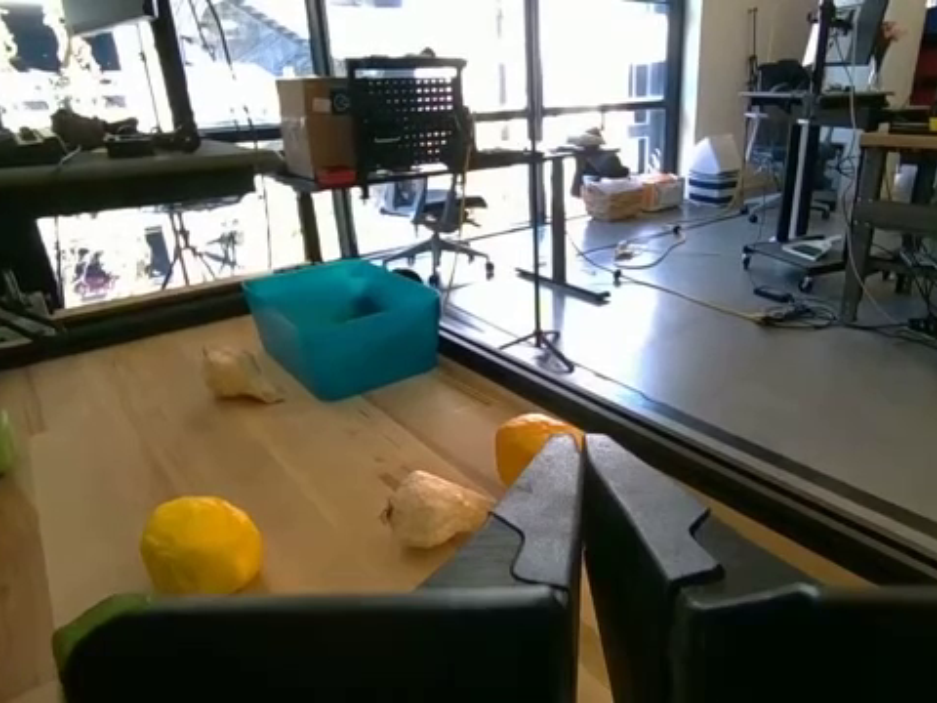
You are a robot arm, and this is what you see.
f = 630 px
Projected onto the approach axis, the distance from the fingertips to the yellow lemon at 202,537 comes to fifteen centimetres.
Projected onto the approach axis, the distance from the fingertips to the blue basket at 375,321 comes to thirty-eight centimetres.
In this image, the yellow lemon at 202,537 sits on the gripper's left.
The up/down offset of the yellow lemon at 202,537 from the tool axis, in the gripper's own frame, is thirteen centimetres down.
